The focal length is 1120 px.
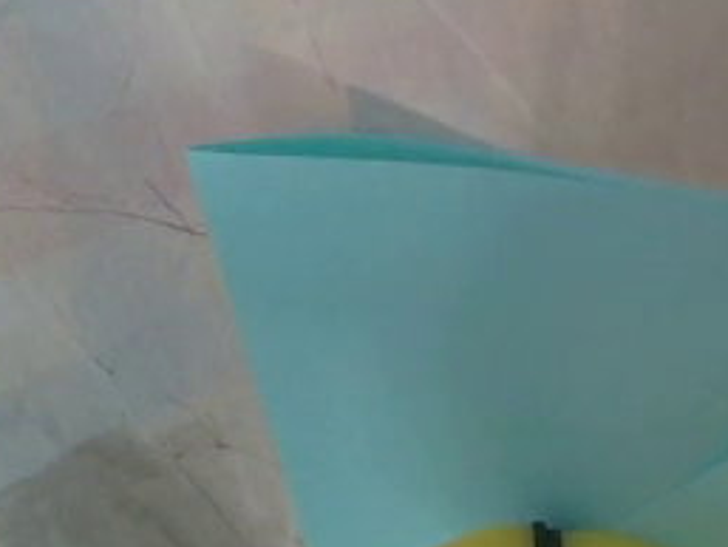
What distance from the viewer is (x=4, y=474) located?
210 millimetres

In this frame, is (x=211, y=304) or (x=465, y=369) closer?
(x=465, y=369)

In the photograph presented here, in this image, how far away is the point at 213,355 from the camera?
0.423ft

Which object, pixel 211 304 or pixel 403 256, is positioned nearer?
pixel 403 256

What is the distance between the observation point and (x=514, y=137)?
7.9 centimetres

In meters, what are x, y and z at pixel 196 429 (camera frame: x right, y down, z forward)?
(-0.019, 0.018, 0.141)

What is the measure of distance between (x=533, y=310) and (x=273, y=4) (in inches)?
1.35

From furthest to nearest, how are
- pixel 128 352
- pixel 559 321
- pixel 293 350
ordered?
pixel 128 352 > pixel 293 350 > pixel 559 321

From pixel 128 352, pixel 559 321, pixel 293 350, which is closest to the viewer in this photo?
pixel 559 321

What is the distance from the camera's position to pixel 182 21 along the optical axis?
4.15 inches

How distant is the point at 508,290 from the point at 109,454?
0.320ft

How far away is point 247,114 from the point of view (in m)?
0.103

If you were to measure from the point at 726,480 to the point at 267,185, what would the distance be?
49 mm

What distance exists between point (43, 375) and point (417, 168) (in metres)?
0.103

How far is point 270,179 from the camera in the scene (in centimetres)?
10.2

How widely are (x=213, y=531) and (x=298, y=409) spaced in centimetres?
4.3

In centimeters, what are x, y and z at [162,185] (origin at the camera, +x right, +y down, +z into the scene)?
(-2.1, -0.9, 12.2)

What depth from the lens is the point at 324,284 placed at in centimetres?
10.1

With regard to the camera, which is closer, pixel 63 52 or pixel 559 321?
pixel 559 321

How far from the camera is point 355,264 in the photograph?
0.317ft

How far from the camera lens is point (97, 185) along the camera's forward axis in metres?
0.133

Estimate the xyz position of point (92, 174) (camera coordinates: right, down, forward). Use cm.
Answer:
(-3.1, -1.2, 13.3)
